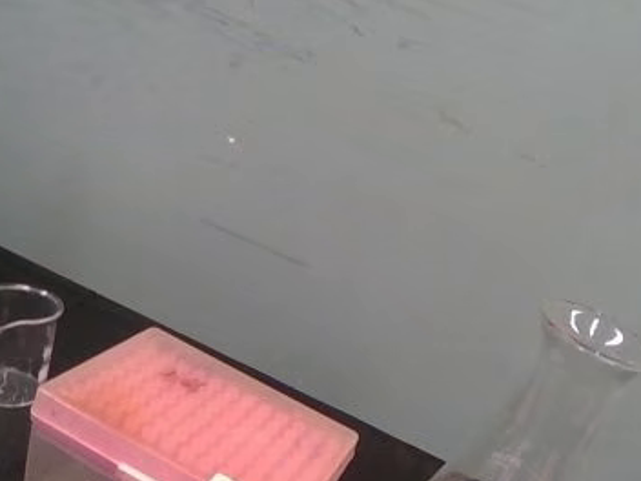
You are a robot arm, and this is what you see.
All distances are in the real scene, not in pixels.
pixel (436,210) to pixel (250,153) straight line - 186 mm
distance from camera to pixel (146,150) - 737 mm
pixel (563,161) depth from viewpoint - 607 mm
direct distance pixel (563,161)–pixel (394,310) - 204 mm
